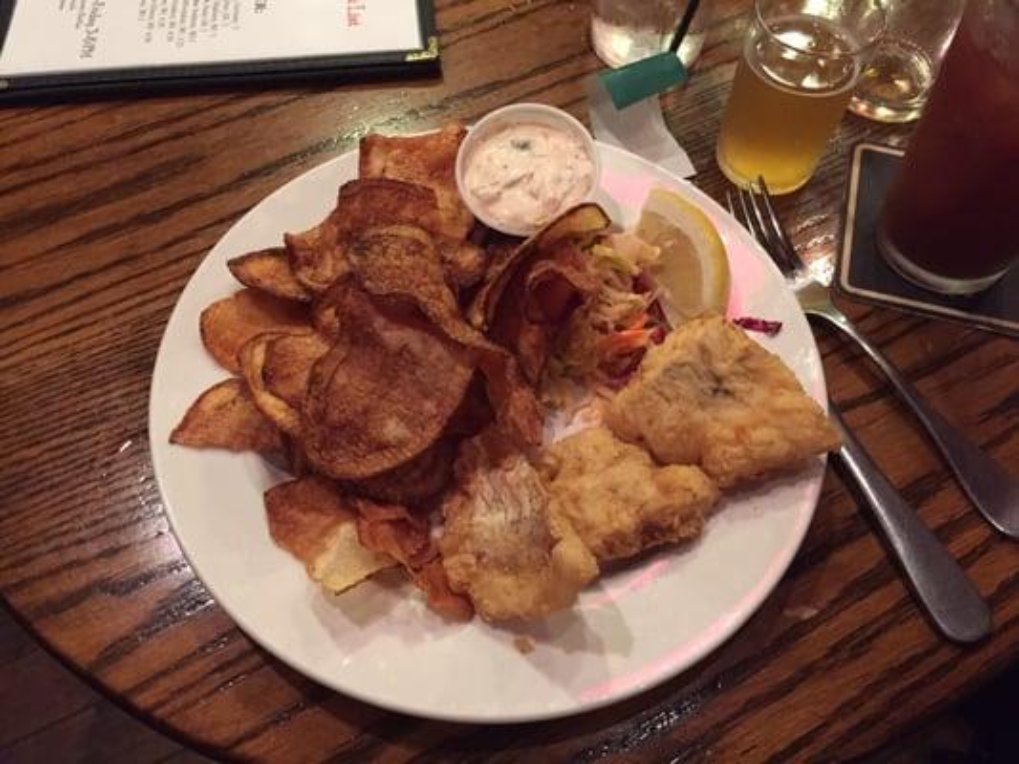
[request] Estimate the small white bowl at (522, 119)'s real width, not how big it looks in the image.
[reply] around 6.1cm
[request] The pile of potato chips at (385, 358) width?
[reply] around 13.6cm
[request] Is the width of the white plate at (390, 615) above 11cm? Reply YES or NO.
[reply] YES
